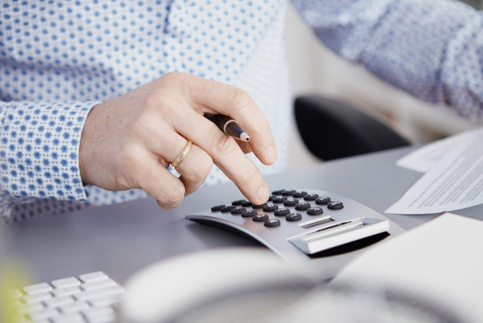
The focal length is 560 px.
**Question:** how long is the calculator @ (305, 227) actually, not in the image
A rough figure will do.
**Answer:** about 0.15 meters

**Question:** Determine whether the pen @ (228, 126) is narrower than 0.029 meters. Yes or no?
**Answer:** yes

